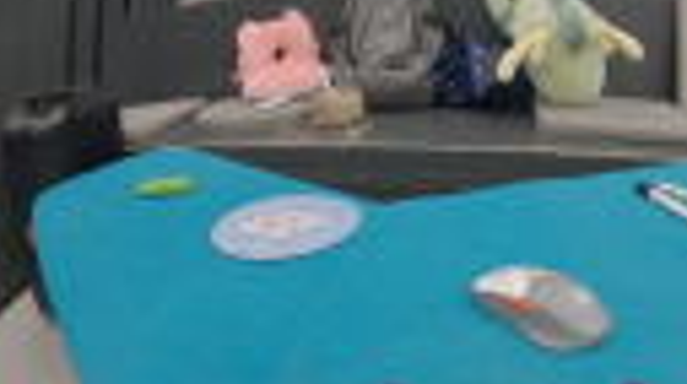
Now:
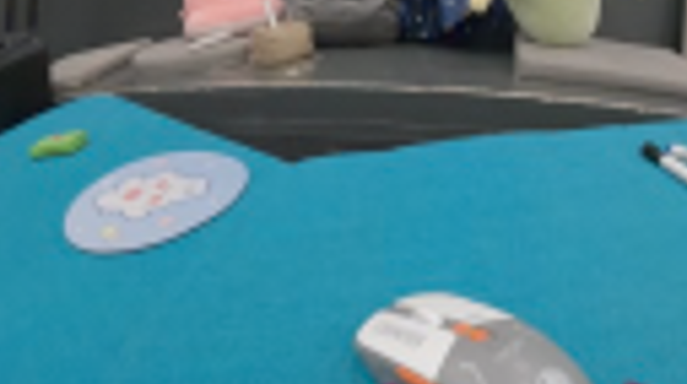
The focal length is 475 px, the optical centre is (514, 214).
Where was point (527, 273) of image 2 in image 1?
[561, 263]
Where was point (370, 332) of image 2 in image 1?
[482, 285]
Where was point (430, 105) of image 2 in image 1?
[473, 161]
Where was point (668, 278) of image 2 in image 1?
[649, 265]
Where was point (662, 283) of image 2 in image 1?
[645, 267]
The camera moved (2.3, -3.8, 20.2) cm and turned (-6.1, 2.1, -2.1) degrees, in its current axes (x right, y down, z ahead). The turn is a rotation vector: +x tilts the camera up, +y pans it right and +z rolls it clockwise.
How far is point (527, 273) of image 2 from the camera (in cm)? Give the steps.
Match in image 1: (561, 263)
Lens distortion: small
Without the rotation = (561, 263) rotated by (6.1, -2.1, 2.1) degrees = (542, 214)
Shift in y = 214 − 273 = -59 px
Pixels from centre = 214 − 214 = 0 px
Depth = (focal length × move down − pixels from centre × move ahead) / shift = (475 × (-3.8) − 0 × 20.2) / (-59) = (-1805 − 0) / (-59) = -1805 / (-59) = 30.6 cm
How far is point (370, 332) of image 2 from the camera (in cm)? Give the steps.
Match in image 1: (482, 285)
Lens distortion: too large to triangulate
Estimated depth ≈ 21.1 cm
